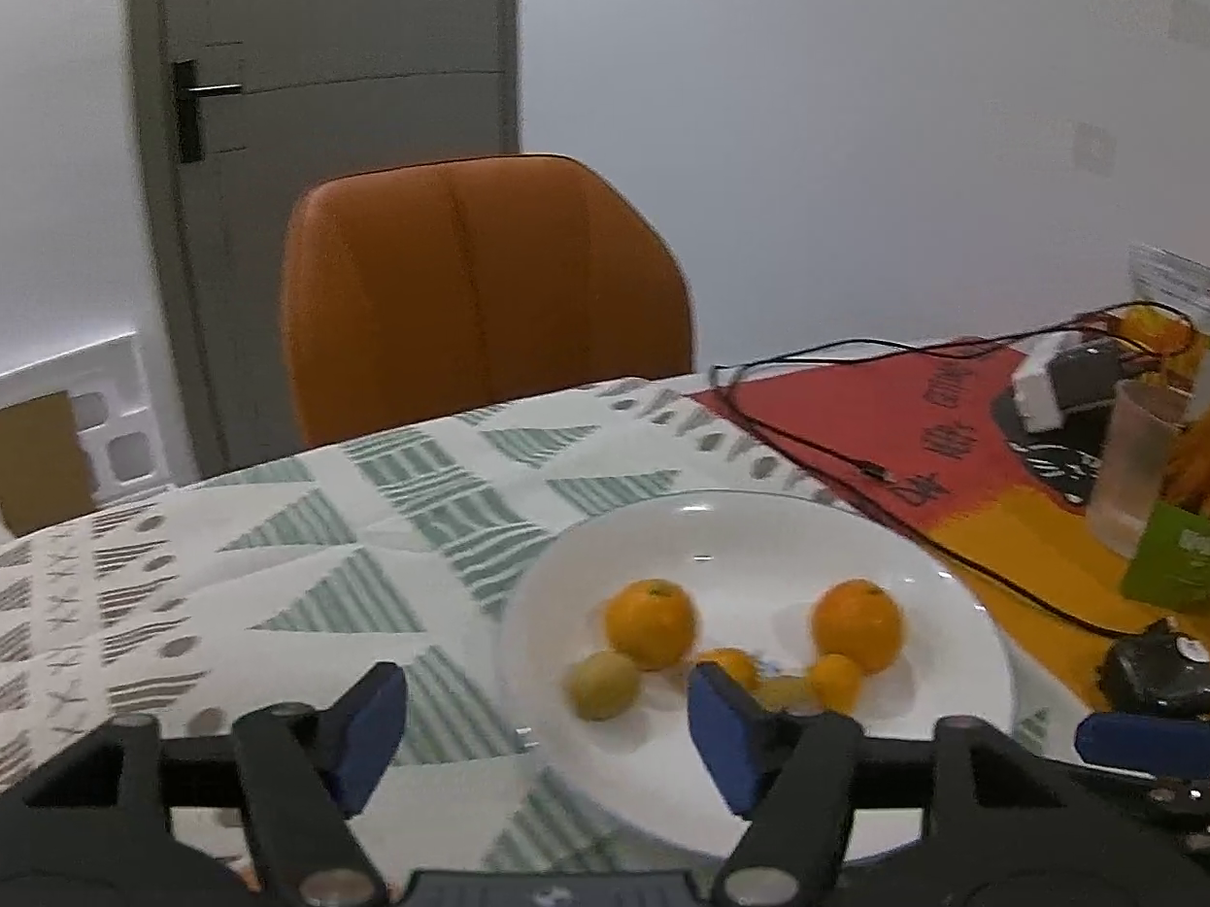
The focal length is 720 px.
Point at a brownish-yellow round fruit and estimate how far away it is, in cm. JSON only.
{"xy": [604, 683], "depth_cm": 26.3}
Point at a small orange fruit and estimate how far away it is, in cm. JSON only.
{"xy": [653, 621], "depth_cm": 28.1}
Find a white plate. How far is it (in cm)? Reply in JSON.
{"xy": [755, 560], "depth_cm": 33.2}
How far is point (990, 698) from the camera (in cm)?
23.4
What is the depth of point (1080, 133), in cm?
53.8
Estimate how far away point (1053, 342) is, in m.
0.512
